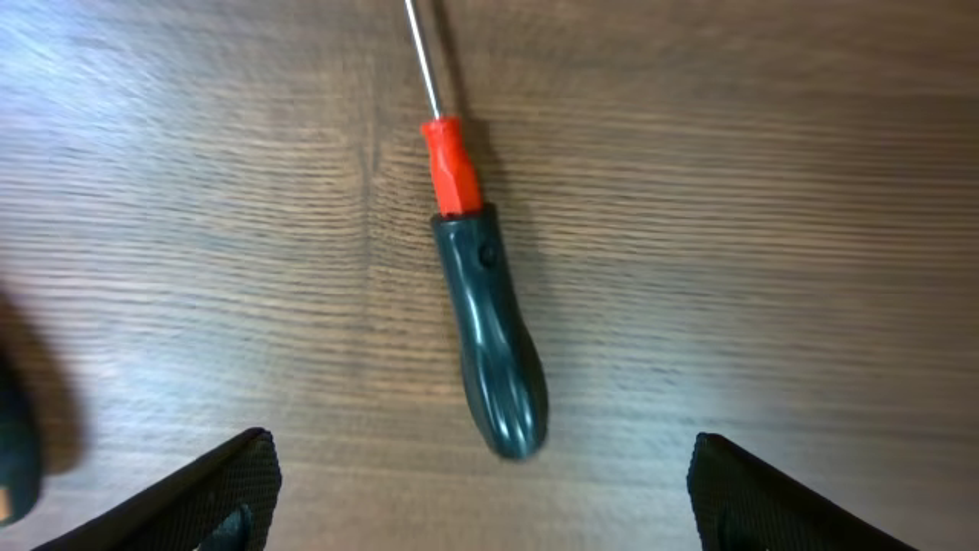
The estimated depth of the screwdriver located at <505, 384> from the camera is 13 centimeters.
